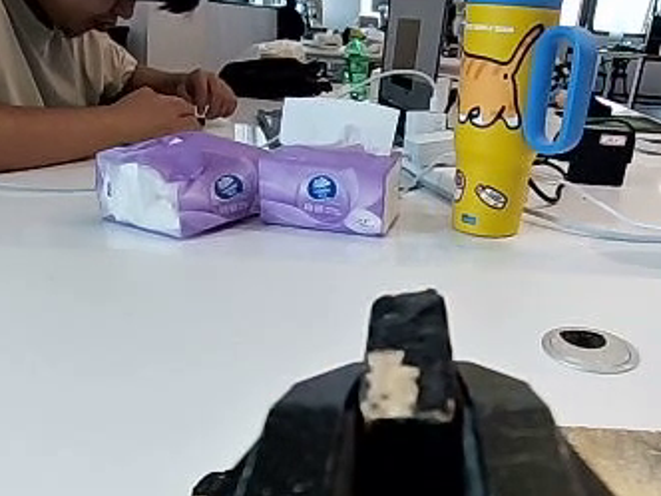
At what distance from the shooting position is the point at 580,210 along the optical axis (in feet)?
1.859

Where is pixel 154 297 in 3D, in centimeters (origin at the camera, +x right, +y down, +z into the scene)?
(-10.1, 3.0, 36.5)

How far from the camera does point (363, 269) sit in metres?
0.418

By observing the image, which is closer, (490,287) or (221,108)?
(490,287)

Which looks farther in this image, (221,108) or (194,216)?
(221,108)

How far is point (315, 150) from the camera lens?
49.8cm

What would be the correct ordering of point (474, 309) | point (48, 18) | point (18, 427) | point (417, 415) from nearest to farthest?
point (417, 415)
point (18, 427)
point (474, 309)
point (48, 18)

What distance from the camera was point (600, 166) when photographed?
2.251 ft

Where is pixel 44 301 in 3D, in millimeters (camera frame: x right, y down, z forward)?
(-157, 32, 356)

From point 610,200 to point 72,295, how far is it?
0.497 meters

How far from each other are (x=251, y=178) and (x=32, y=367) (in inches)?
9.71

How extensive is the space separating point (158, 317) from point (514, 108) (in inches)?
12.03

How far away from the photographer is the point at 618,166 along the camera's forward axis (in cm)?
67.9

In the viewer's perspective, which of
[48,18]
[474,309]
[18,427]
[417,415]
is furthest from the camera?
[48,18]

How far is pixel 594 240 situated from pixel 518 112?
0.404 ft

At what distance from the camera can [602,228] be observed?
51.9 centimetres

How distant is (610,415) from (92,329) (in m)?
0.261

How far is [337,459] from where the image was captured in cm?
6.4

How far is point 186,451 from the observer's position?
0.234 m

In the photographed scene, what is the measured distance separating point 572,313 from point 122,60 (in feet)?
2.812

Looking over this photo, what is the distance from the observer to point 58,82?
915 mm

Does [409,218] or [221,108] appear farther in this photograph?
[221,108]

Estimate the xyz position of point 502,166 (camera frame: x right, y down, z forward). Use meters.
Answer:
(0.137, -0.064, 0.479)
